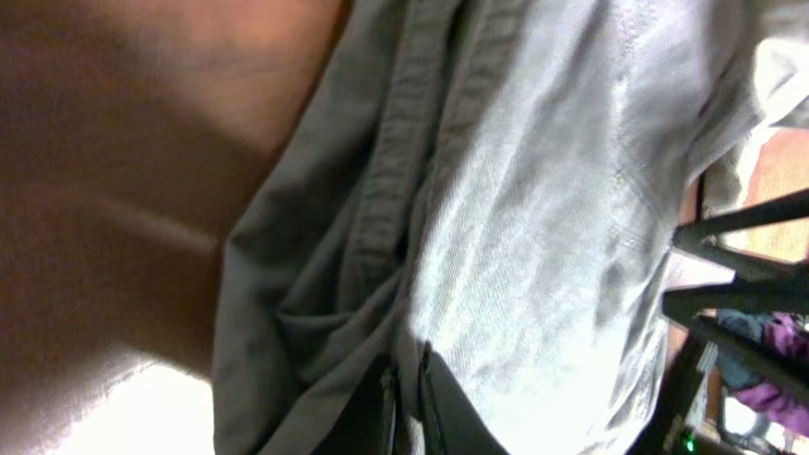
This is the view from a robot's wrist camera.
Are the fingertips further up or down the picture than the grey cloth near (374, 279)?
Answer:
The fingertips are further down in the picture.
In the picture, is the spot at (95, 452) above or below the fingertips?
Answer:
The spot at (95, 452) appears below the fingertips in the picture.
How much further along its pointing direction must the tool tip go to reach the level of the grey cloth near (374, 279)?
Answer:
28mm.
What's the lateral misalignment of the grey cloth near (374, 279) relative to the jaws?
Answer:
9mm left or so.
